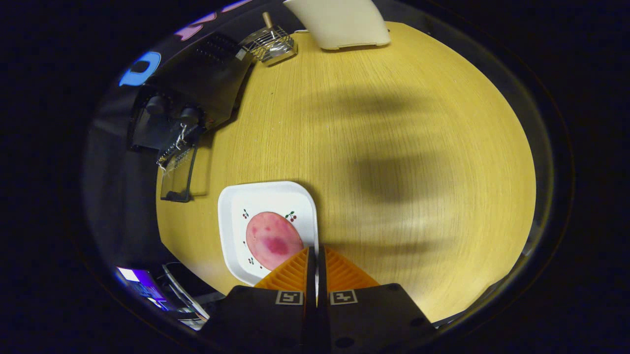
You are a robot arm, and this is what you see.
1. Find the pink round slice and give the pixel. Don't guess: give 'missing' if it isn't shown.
x=273, y=240
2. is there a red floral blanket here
nope
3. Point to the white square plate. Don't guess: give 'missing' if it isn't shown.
x=266, y=196
